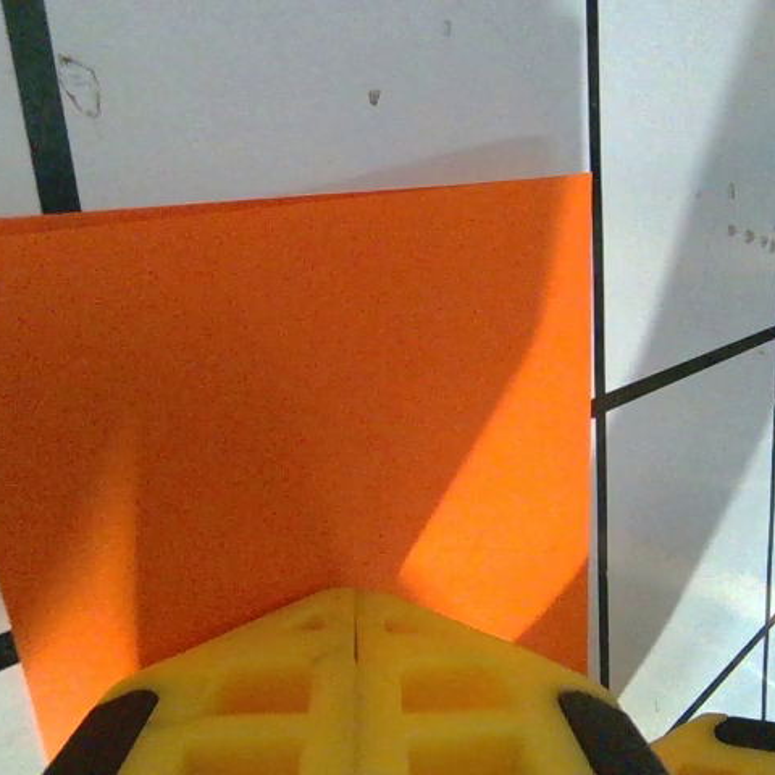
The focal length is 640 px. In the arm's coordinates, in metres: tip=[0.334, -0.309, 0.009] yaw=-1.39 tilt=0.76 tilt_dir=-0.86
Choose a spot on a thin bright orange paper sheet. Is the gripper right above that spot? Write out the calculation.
Thin bright orange paper sheet: at (223, 412)
Where the gripper would land: (343, 621)
Offset right in the image ≈ -0.021 m
Offset up in the image ≈ 0.033 m
Image right, in the arm's axes = (cos(yaw), sin(yaw)) = (cos(-1.39), sin(-1.39)) = (0.180, -0.984)
Image up, in the arm's axes = (-sin(yaw), cos(yaw)) = (0.984, 0.180)
Move = offset right × image right + offset up × image up = -0.021 × (0.180, -0.984) + 0.033 × (0.984, 0.180) = (0.029, 0.027) m
Goal = tip + move = (0.334, -0.309) + (0.029, 0.027) = (0.363, -0.282) m
Length of the move = √(0.029² + 0.027²) = 0.040 m
Lined up (within 0.02 m)? 0.040 ≥ 0.02, so no
